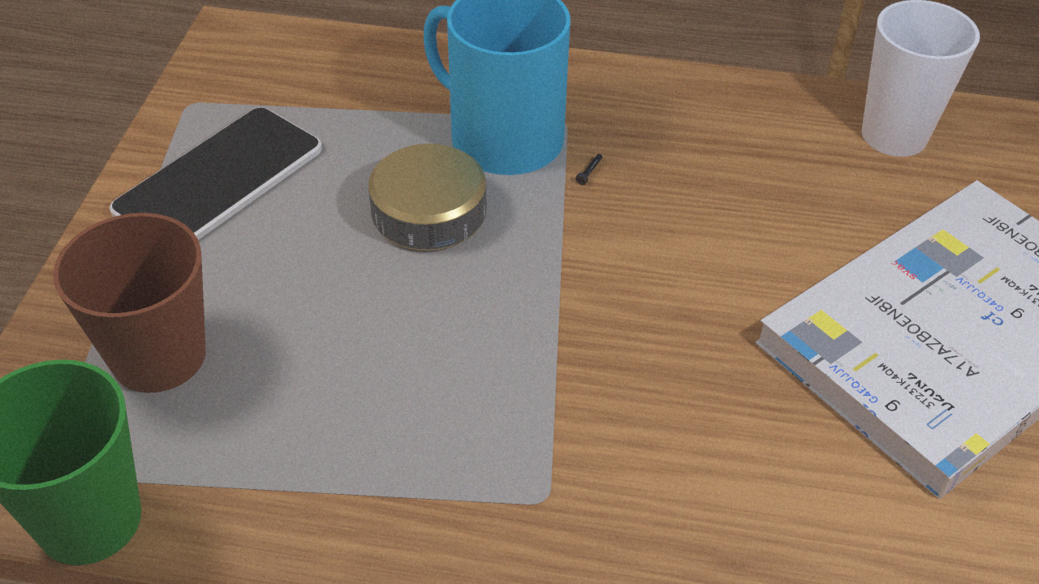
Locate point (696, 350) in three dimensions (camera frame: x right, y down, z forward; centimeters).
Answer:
(11.8, 3.9, 80.0)

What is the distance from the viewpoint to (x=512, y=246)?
0.864 meters

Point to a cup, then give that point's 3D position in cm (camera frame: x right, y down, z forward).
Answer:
(57,443), at (-26.9, 8.8, 69.5)

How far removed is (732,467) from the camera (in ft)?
2.419

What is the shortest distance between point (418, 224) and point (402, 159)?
0.212 feet

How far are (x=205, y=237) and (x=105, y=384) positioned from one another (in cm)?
22.6

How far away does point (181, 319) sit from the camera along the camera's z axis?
0.727 m

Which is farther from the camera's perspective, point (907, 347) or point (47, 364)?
point (907, 347)

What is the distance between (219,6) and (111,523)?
176.0 centimetres

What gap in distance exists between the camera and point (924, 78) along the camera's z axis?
87.0 cm

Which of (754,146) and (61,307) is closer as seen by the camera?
(61,307)

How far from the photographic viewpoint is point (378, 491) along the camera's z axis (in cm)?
72.1

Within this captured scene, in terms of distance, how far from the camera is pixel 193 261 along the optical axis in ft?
2.465

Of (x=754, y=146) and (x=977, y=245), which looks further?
(x=754, y=146)

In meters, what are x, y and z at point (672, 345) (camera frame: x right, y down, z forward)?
(0.103, 0.036, 0.803)

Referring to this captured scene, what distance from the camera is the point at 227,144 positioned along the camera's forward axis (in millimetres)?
923

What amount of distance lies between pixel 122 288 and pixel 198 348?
2.61 inches

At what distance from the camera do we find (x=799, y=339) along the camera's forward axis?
77.7 cm
